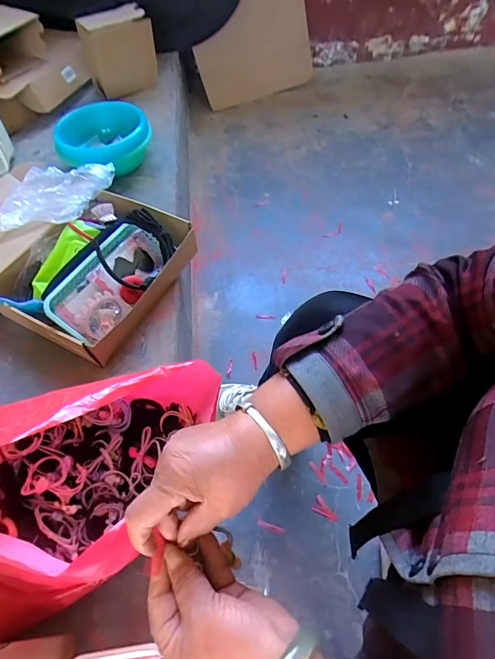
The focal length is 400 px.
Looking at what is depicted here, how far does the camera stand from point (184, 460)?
281 mm

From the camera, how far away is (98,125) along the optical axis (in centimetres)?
111.4

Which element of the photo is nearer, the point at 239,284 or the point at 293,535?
the point at 293,535

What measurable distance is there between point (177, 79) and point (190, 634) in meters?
1.72

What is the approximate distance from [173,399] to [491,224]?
1.01m

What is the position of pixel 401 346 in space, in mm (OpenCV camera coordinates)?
(124, 13, 322)

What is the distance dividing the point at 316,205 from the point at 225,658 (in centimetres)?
119.0

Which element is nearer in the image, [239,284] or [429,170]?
[239,284]

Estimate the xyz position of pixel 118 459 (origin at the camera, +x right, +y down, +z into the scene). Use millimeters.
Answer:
(-171, 173, 530)

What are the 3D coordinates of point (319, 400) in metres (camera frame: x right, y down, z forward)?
(0.055, 0.055, 0.308)

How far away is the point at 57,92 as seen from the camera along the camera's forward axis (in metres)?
1.25

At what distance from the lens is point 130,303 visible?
2.486 ft

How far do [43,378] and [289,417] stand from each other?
58.9 cm

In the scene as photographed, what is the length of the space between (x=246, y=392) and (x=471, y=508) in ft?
1.92

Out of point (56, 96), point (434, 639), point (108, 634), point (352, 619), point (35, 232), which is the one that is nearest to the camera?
point (434, 639)

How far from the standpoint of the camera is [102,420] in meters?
0.54

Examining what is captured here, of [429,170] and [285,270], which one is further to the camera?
[429,170]

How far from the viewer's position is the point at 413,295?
1.108ft

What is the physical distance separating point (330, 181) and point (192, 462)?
1226 millimetres

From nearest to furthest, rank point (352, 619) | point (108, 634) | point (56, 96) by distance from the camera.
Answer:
point (108, 634) < point (352, 619) < point (56, 96)

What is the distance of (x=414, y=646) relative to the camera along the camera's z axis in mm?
262

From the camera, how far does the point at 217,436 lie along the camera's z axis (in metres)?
0.30

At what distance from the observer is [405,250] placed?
3.637 feet
